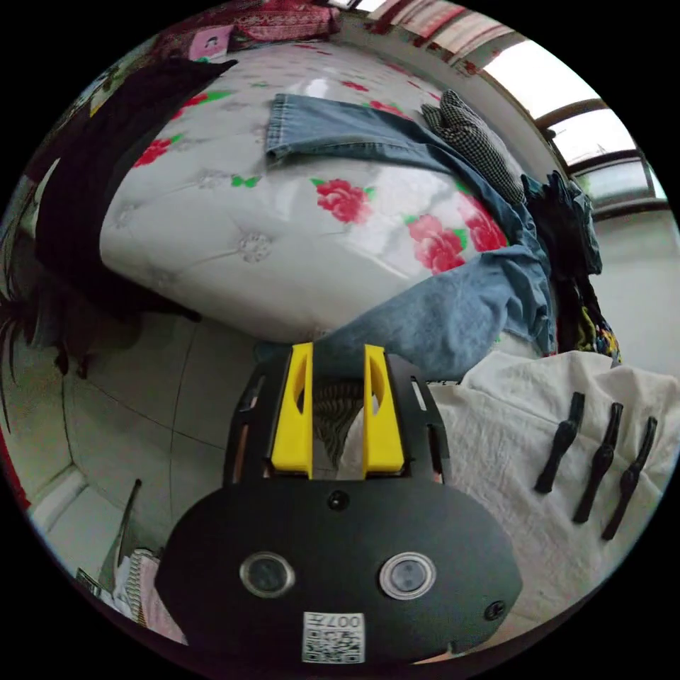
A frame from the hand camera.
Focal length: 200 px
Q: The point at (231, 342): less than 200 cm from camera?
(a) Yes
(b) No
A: a
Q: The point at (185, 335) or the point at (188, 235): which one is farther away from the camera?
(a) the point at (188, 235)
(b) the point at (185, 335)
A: b
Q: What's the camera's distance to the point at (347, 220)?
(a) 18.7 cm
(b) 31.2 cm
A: a
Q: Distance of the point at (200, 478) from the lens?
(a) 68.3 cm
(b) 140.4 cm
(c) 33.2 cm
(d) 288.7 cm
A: a
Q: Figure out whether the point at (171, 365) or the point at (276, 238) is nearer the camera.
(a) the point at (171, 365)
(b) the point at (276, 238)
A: b
